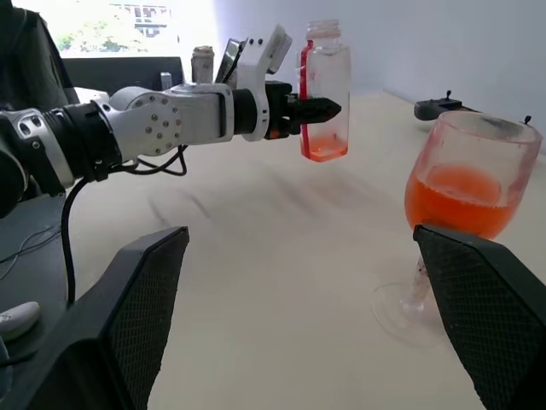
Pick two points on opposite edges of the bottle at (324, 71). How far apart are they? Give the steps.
Physical size: about 15.2 cm
Endpoints: (324, 20), (324, 161)
Size in the image = 161 - 20 = 141 px
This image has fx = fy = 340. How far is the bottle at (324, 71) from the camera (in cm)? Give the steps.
Distance = focal length * physical size / size in the image = 340 * 15.2 / 141 = 36.7 cm
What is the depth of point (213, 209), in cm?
40.3
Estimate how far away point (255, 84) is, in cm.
33.3
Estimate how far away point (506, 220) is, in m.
0.21
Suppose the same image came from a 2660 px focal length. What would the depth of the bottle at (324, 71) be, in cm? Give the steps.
Distance = focal length * physical size / size in the image = 2660 * 15.2 / 141 = 286.8 cm
